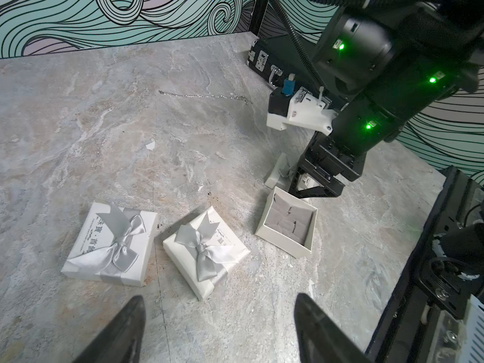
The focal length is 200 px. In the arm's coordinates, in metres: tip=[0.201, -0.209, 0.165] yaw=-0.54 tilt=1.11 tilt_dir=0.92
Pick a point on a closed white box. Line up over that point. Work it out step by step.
Closed white box: at (112, 245)
Going straight down, the gripper lands at: (188, 326)
Error right in the image ≈ -0.087 m
Error up in the image ≈ 0.062 m
Image right, in the arm's axes = (cos(yaw), sin(yaw)) = (cos(-0.54), sin(-0.54)) = (0.858, -0.514)
Image up, in the arm's axes = (-sin(yaw), cos(yaw)) = (0.514, 0.858)
Move = error right · image right + error up · image up = -0.087 · (0.858, -0.514) + 0.062 · (0.514, 0.858) = (-0.043, 0.098) m
New position = tip + move = (0.201, -0.209) + (-0.043, 0.098) = (0.158, -0.111) m
Length of the move = √((-0.043)² + 0.098²) = 0.107 m
Already lined up (within 0.02 m)? 0.107 ≥ 0.02, so no
